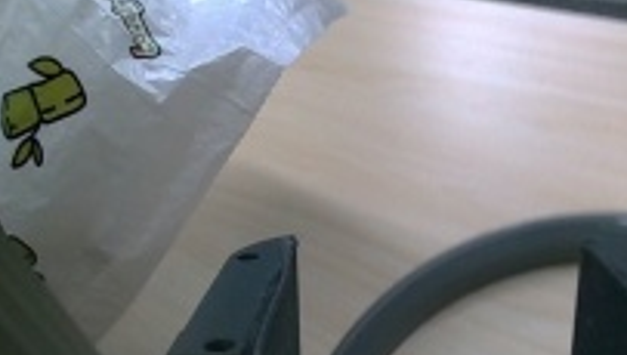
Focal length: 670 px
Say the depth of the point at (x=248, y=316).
I'd say 7.8 centimeters.
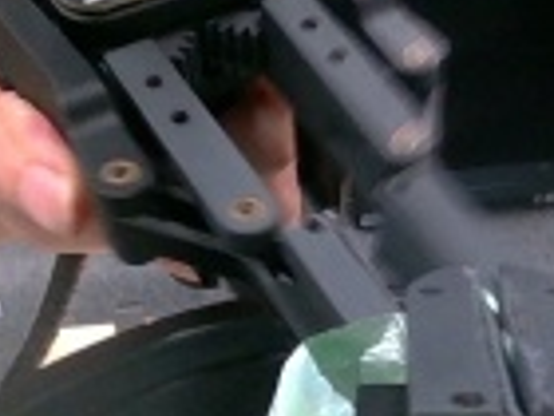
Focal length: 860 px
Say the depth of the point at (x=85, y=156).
I'd say 16.6 centimeters.
